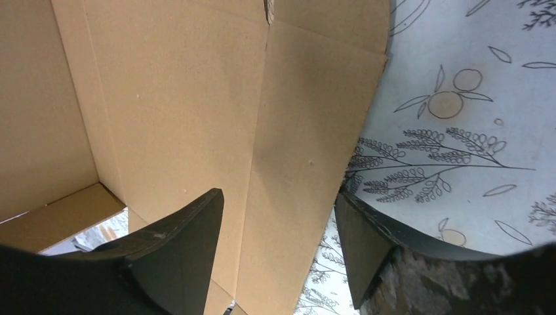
the box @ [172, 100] depth: 20.2 cm
the box lateral side relative to the gripper: left
